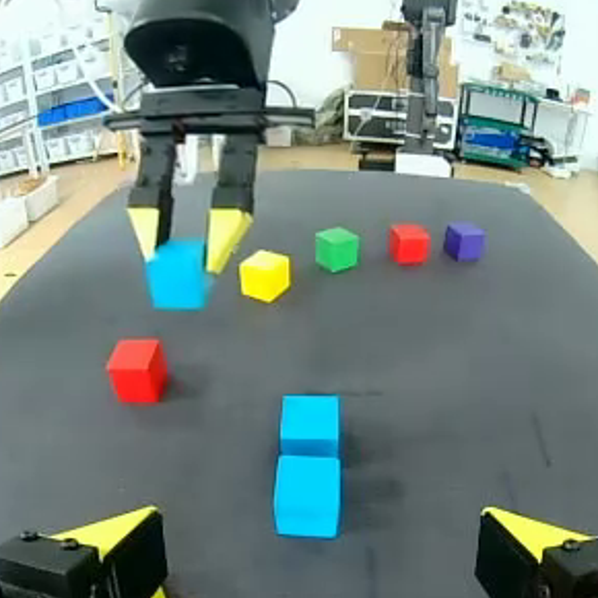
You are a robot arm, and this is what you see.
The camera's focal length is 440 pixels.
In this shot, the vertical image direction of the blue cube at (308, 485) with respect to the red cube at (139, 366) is down.
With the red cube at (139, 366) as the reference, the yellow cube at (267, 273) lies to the right in the picture.
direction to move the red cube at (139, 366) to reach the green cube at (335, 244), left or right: right
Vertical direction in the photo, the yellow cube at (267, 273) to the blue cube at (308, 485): down.
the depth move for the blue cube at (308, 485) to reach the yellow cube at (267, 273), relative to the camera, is farther
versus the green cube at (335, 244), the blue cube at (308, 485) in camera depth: closer
